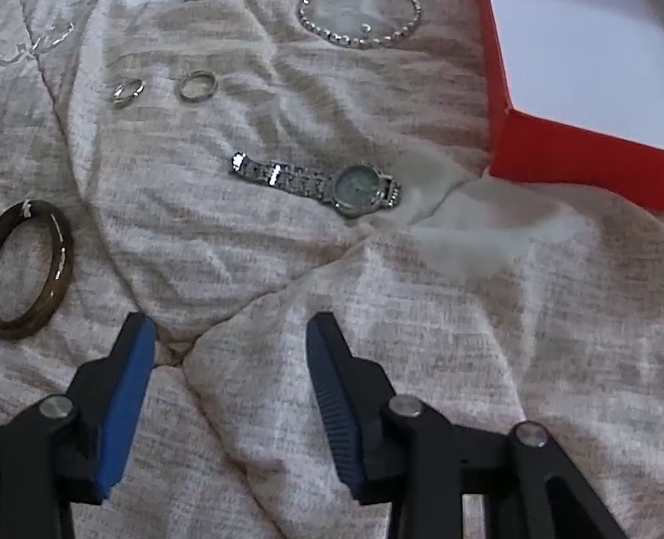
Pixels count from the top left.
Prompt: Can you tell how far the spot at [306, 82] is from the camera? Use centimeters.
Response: 19.7

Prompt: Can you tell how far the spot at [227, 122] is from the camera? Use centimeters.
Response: 19.3

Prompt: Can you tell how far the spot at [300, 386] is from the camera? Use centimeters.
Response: 13.8

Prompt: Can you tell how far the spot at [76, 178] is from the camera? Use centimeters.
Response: 18.8

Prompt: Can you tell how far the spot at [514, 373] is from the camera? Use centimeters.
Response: 13.9

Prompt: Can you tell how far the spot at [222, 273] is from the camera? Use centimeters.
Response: 16.6

